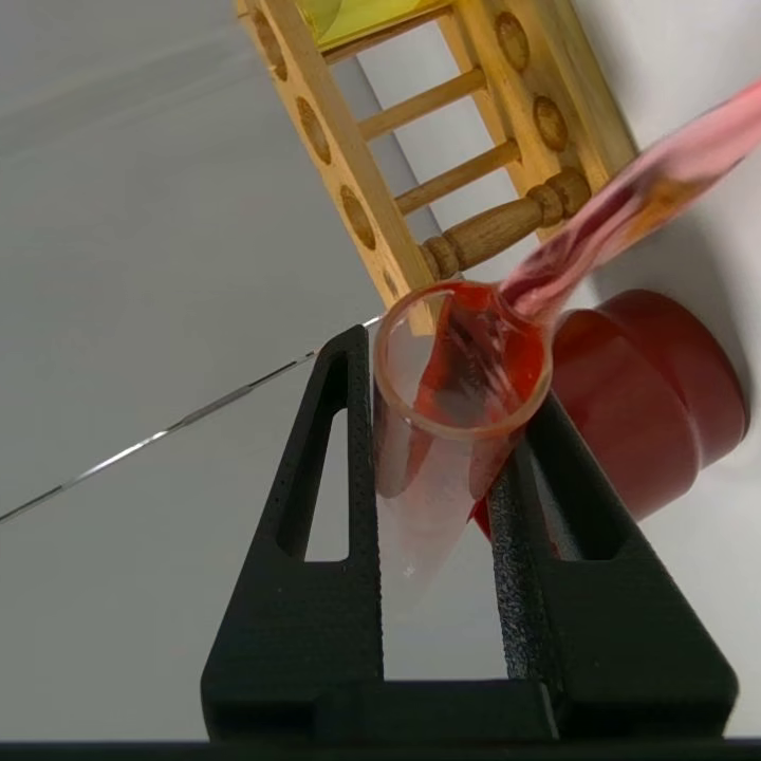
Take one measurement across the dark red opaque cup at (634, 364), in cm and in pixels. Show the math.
Actual span ≈ 6.5 cm
Edges: (598, 307), (700, 469)
Span in the image = sqrt((700 - 598)^2 + (469 - 307)^2) = 191 px
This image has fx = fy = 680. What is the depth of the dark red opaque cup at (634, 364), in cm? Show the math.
Depth = focal length * actual span / span in the image = 680 * 6.5 / 191 = 23.1 cm
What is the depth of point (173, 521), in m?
0.42
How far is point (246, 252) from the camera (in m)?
0.41
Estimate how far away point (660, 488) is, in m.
0.23
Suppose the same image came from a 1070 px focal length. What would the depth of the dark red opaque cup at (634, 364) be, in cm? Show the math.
Depth = focal length * actual span / span in the image = 1070 * 6.5 / 191 = 36.4 cm
